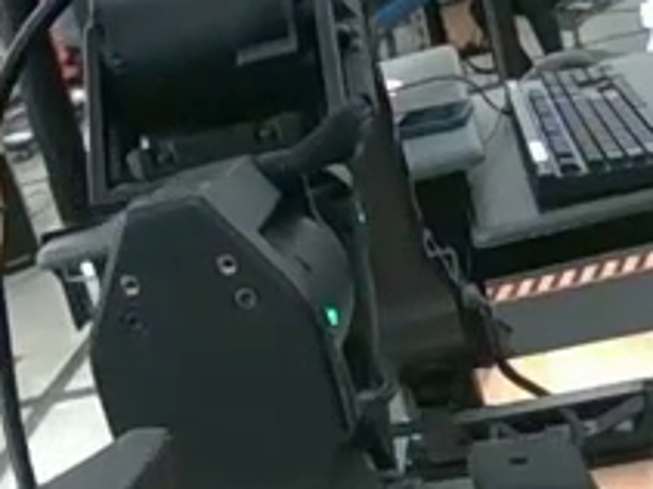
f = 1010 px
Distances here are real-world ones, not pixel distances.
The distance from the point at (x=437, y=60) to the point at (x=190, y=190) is 1194 mm.
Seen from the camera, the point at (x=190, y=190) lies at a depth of 232 mm.
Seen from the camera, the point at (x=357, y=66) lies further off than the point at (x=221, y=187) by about 52 mm.
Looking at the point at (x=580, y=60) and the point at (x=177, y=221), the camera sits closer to the point at (x=177, y=221).
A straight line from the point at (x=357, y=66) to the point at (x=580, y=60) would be 1177 mm long.
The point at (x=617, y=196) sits 939 mm from the camera.
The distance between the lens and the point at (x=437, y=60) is 1387 mm.
